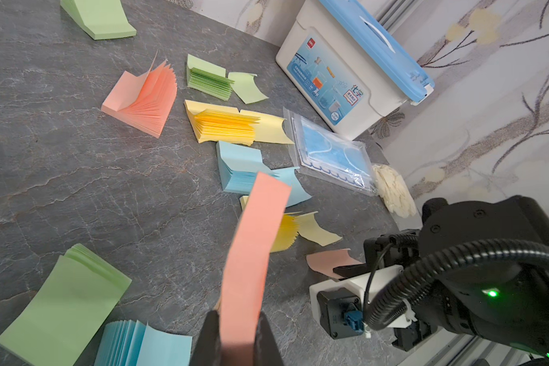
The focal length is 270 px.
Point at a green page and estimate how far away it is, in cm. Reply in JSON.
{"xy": [49, 334], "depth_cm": 19.3}
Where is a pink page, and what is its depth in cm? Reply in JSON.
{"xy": [244, 276], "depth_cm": 8.2}
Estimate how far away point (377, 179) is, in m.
0.588
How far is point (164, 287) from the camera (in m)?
0.262
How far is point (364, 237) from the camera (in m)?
0.478
